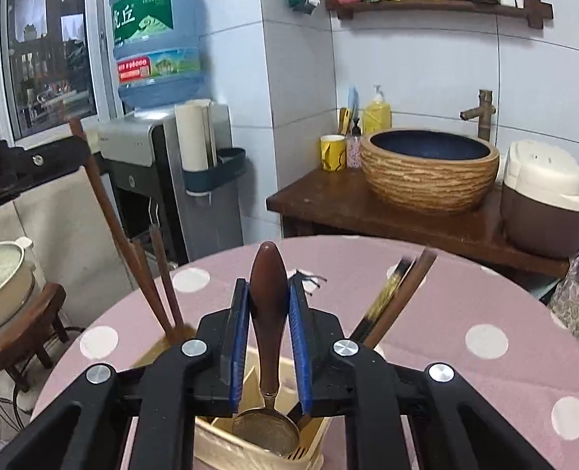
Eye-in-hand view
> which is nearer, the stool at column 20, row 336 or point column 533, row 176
The stool at column 20, row 336
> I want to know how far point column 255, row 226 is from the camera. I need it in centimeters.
About 104.1 centimeters
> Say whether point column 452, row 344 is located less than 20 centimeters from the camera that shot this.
No
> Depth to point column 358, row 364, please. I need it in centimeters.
About 7.4 centimeters
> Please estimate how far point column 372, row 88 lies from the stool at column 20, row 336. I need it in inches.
About 47.1 inches
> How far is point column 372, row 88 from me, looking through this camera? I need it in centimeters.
About 99.2 centimeters
